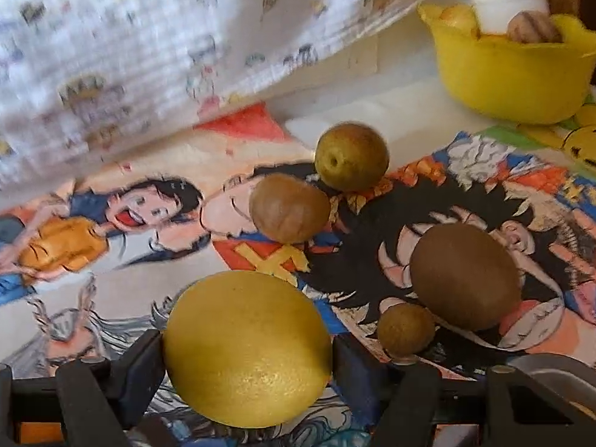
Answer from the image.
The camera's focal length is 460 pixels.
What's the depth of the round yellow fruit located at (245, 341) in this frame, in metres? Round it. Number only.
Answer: 0.13
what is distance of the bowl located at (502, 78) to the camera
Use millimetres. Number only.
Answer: 351
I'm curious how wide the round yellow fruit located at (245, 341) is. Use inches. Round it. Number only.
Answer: 2
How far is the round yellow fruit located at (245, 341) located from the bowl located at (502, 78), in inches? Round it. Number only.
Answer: 14
